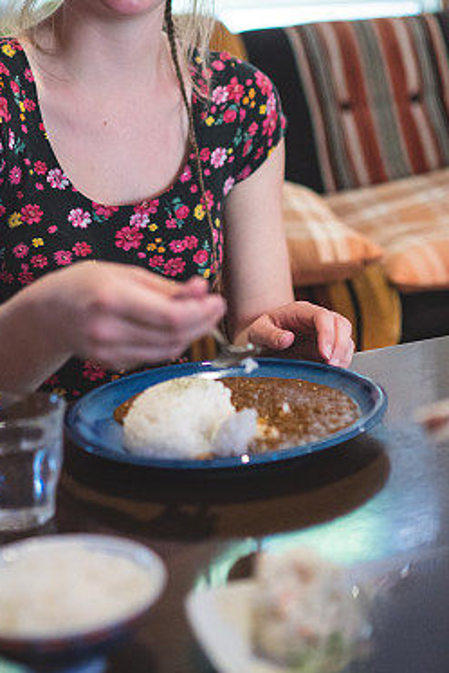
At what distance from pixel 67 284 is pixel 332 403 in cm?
31

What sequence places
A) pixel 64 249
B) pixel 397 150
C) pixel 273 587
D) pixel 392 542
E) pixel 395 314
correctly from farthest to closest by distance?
pixel 397 150 > pixel 395 314 > pixel 64 249 > pixel 392 542 > pixel 273 587

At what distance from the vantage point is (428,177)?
312cm

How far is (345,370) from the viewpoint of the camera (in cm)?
117

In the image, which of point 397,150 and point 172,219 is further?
point 397,150

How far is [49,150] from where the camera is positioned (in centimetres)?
146

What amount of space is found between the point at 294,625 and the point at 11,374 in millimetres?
483

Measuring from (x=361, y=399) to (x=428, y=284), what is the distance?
130 cm

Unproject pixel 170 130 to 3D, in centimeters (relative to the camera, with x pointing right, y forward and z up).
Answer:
(-7, 157, 27)

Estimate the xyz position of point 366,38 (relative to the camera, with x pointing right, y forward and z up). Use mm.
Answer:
(380, 3144, 793)

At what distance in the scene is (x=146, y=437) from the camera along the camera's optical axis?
3.23ft

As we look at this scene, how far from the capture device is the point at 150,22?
4.97 ft

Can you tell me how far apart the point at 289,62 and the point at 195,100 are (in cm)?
154

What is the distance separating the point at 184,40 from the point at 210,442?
81cm

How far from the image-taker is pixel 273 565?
0.66m

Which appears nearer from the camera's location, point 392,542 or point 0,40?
point 392,542

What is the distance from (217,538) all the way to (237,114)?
0.85 meters

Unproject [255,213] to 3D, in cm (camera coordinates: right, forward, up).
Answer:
(4, 163, 17)

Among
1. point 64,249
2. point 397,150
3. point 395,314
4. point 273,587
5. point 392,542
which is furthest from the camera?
point 397,150

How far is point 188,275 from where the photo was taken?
1.54 metres

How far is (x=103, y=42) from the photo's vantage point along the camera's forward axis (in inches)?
59.3

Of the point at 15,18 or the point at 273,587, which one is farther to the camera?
the point at 15,18

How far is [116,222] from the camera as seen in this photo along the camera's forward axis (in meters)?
1.49
